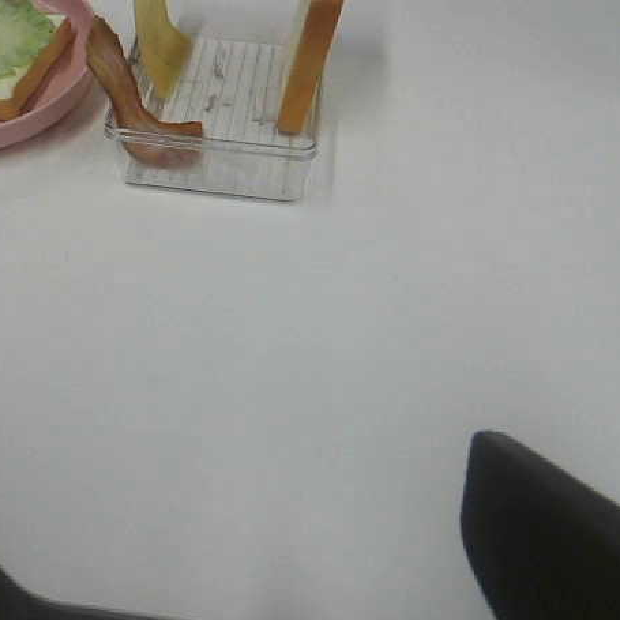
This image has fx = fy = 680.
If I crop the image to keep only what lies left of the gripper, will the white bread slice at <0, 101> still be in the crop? Yes.
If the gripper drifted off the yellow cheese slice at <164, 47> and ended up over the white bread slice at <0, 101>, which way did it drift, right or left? Left.
